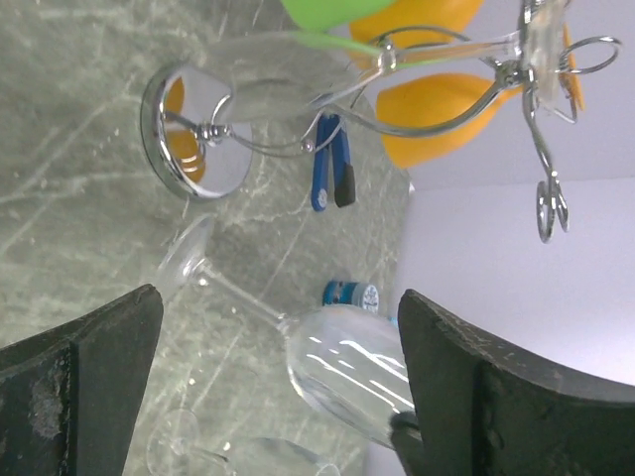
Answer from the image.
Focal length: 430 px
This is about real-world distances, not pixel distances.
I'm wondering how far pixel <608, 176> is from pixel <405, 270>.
around 0.450 m
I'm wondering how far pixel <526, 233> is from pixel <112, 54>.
around 0.849 m
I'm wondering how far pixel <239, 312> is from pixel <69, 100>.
around 0.290 m
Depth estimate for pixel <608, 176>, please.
around 0.883 m
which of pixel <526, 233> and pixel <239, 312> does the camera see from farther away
pixel <526, 233>
